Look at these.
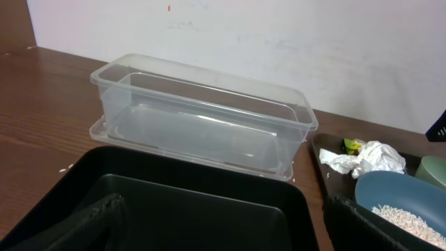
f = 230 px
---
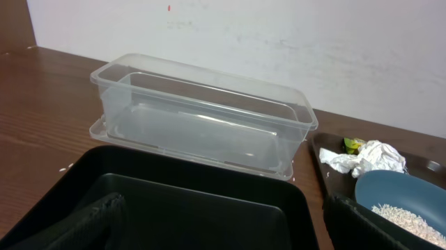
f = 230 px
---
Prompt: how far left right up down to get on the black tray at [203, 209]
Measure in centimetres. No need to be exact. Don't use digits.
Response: three centimetres to the left, fourteen centimetres down

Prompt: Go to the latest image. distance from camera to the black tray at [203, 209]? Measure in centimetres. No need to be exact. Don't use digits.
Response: twenty-eight centimetres

